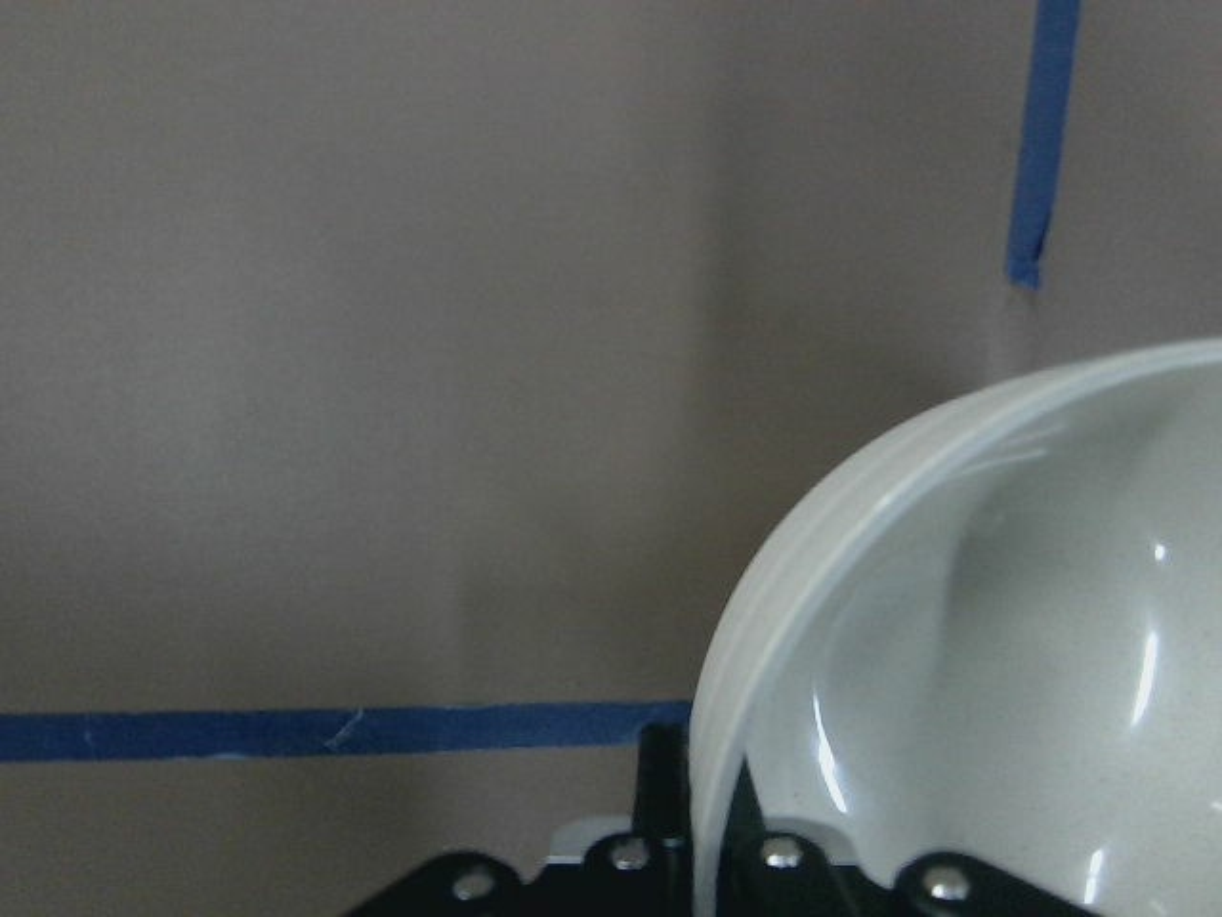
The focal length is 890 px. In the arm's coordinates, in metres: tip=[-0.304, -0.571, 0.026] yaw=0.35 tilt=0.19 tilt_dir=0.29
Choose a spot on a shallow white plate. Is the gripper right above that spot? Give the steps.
Shallow white plate: at (965, 654)
Spot straight below the gripper: (646, 711)
Error right in the image ≈ 0.073 m
Error up in the image ≈ 0.007 m
Image right, in the arm's axes = (cos(yaw), sin(yaw)) = (cos(0.35), sin(0.35)) = (0.939, 0.343)
Image up, in the arm's axes = (-sin(yaw), cos(yaw)) = (-0.343, 0.939)
Move = error right * image right + error up * image up = 0.073 * (0.939, 0.343) + 0.007 * (-0.343, 0.939) = (0.066, 0.032) m
New position = tip + move = (-0.304, -0.571) + (0.066, 0.032) = (-0.238, -0.539) m
Length of the move = sqrt(0.066^2 + 0.032^2) = 0.073 m
Lined up (within 0.02 m)? 0.073 >= 0.02, so no
